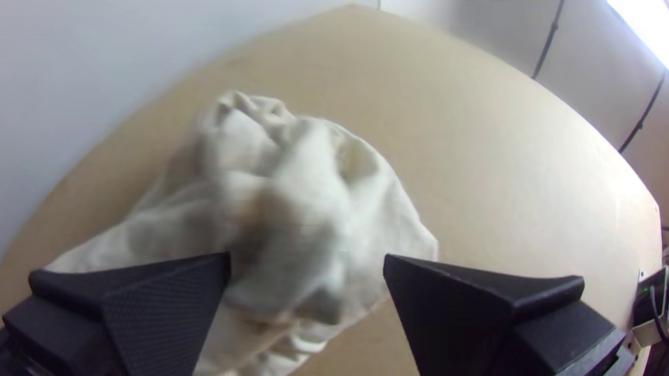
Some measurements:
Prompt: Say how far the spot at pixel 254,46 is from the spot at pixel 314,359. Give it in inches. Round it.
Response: It's about 16 inches.

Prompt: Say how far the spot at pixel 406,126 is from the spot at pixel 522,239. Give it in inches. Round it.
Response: It's about 6 inches.

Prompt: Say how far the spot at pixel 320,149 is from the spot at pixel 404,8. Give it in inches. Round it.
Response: It's about 39 inches.

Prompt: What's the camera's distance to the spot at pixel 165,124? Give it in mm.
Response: Close to 269 millimetres.

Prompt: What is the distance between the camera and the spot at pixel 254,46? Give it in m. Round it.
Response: The depth is 0.36 metres.

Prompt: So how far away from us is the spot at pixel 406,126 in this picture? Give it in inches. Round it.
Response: 10 inches from the camera.

